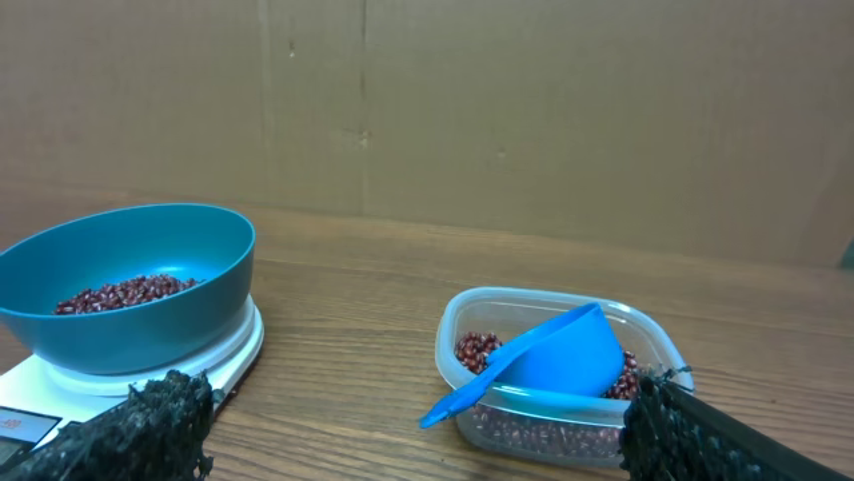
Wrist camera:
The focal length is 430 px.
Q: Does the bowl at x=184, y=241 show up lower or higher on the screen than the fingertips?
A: In the image, the bowl at x=184, y=241 appears higher than the fingertips.
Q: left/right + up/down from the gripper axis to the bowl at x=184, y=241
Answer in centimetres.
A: The alignment correction needed for the bowl at x=184, y=241 in the gripper's frame is 22.0 centimetres left and 9.5 centimetres down.
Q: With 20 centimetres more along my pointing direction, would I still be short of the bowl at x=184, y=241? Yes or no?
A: Yes
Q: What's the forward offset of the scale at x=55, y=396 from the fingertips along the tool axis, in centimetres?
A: 14.7 centimetres or so.
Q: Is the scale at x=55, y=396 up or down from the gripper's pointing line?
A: For pointing at the scale at x=55, y=396, the required vertical shift in the gripper's frame is down.
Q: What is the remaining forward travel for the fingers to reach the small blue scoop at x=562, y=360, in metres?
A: The small blue scoop at x=562, y=360: 0.134 metres.
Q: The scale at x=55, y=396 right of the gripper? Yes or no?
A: No
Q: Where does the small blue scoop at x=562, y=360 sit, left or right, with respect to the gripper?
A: right
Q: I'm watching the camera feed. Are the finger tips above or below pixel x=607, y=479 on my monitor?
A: The finger tips appear above pixel x=607, y=479 in the camera image.
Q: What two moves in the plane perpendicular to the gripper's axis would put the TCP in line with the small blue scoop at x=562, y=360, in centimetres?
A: Move the gripper 8.2 centimetres right and 10.3 centimetres down.
